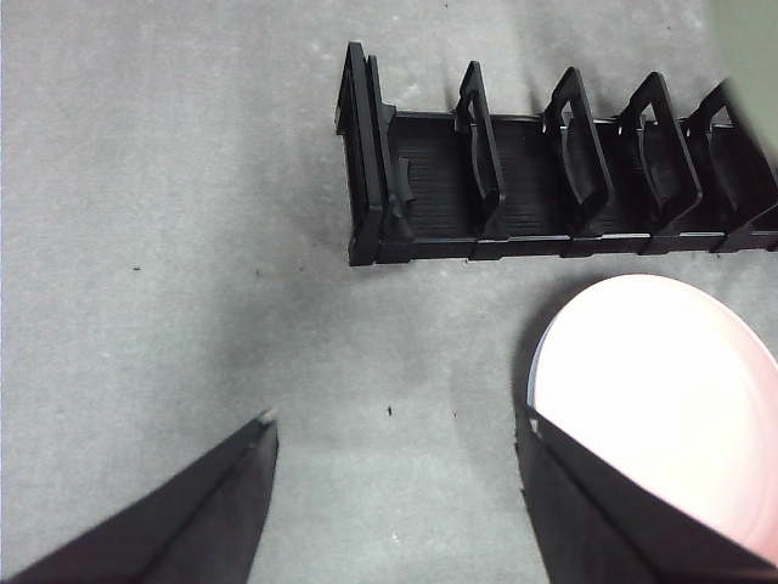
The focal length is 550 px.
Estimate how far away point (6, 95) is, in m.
0.369
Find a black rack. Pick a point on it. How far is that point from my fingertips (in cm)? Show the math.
Where the fingertips would meet: at (402, 425), depth: about 12.3 cm
Black rack: at (471, 183), depth: about 40.4 cm
Ahead = object depth - fingertip depth = 40.4 - 12.3 = 28.1 cm
Right of the fingertips: about 5.2 cm
Down from the fingertips: about -11.0 cm
Total distance = sqrt(ahead^2 + right^2 + down^2) = sqrt(28.1^2 + 5.2^2 + (-11.0)^2) = 30.6 cm
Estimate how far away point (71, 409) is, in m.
0.310
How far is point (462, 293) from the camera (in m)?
0.388
